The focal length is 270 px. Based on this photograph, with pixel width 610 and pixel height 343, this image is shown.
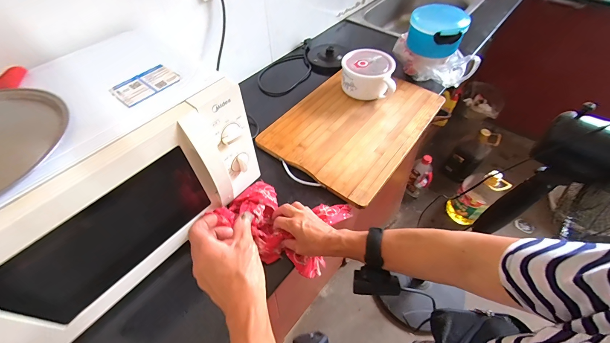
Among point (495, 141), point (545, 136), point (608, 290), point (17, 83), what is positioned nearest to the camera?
point (608, 290)

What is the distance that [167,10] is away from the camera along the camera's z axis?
59.8 cm

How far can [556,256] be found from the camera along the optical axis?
246 millimetres

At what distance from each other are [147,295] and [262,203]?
0.810 feet

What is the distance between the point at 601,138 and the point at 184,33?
87.9 cm

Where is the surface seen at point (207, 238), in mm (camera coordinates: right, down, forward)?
(-107, 74, 299)

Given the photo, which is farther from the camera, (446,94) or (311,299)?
(446,94)

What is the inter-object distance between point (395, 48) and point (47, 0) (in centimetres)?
84.4

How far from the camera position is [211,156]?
1.380 ft

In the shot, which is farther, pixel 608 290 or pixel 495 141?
pixel 495 141

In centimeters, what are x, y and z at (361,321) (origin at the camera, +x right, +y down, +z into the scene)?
(23.4, 62.7, 112.9)

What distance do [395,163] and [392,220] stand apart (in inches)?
32.98

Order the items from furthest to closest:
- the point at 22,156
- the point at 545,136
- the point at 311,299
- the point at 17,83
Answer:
the point at 311,299 → the point at 545,136 → the point at 17,83 → the point at 22,156

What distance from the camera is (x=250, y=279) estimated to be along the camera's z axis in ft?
0.901

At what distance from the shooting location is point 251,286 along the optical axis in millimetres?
272

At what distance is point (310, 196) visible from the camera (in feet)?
1.902

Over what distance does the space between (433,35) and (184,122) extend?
2.218 ft

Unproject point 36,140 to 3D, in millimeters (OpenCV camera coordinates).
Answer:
(-339, -39, 341)

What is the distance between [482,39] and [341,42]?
0.538 metres

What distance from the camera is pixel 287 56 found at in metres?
0.917

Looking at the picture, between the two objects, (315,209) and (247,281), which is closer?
(247,281)

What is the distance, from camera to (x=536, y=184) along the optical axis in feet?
2.005

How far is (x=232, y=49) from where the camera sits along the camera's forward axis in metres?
0.784
